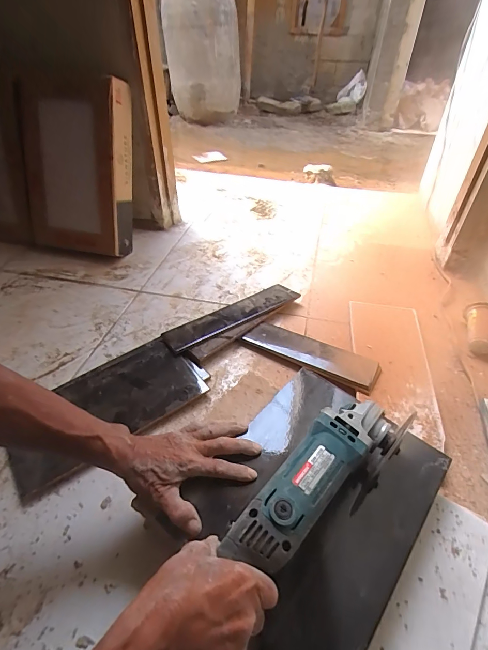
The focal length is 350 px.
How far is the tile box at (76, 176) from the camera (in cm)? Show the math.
Endpoints: (75, 78), (76, 251)
True span ≈ 44.0 cm
Span in pixels = √((76 − 75)² + (251 − 78)²) = 173 px
Distance = focal length × true span / span in pixels = 350 × 44.0 / 173 = 89.0 cm
